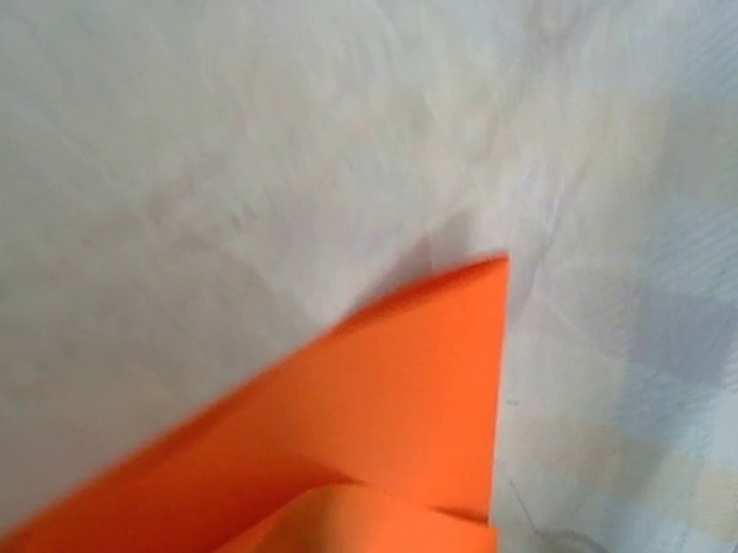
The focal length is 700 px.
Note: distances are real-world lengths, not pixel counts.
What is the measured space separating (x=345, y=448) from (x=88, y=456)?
0.037 meters

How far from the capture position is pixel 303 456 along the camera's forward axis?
0.084 m

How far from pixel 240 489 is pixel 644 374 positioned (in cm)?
14.7

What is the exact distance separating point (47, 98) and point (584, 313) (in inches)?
4.70

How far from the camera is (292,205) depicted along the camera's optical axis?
75 millimetres

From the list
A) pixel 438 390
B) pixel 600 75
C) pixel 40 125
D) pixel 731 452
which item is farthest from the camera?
pixel 731 452

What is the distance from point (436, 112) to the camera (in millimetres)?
91

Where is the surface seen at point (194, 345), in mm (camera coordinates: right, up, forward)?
(-17, -7, 69)

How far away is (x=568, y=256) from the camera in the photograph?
13.4 cm

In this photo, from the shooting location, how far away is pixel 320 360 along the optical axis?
0.083 meters

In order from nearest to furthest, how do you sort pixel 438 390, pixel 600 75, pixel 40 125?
1. pixel 40 125
2. pixel 438 390
3. pixel 600 75

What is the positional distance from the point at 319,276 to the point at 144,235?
24 millimetres

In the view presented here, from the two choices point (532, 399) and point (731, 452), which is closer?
point (532, 399)

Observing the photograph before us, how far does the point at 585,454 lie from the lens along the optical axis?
6.77 inches

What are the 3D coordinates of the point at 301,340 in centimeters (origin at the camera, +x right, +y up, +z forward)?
(-0.8, -0.8, 8.1)

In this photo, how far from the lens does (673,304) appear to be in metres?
0.197

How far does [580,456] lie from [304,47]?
0.435 feet

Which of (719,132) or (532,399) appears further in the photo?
(719,132)

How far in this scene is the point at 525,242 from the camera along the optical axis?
0.119 metres

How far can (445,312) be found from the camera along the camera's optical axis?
0.101 metres

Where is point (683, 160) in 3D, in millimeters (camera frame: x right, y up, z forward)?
(75, 27, 173)
